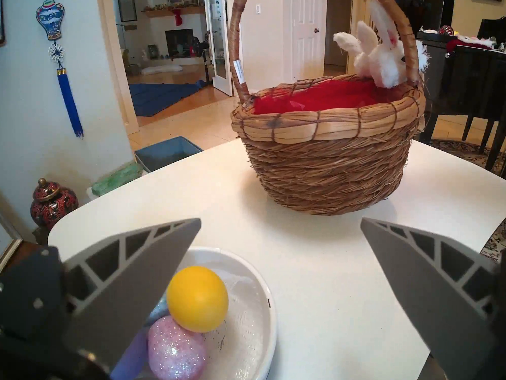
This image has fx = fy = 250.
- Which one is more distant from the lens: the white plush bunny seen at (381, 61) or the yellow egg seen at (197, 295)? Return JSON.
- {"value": "white plush bunny"}
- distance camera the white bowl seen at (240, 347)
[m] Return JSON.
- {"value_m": 0.177}
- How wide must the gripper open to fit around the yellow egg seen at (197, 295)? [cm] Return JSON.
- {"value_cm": 4.0}
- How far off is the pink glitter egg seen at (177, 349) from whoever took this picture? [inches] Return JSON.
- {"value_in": 5.5}
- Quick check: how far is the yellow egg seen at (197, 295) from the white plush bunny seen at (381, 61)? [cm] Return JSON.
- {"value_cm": 27.9}
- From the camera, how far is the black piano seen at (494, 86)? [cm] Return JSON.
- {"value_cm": 92.6}
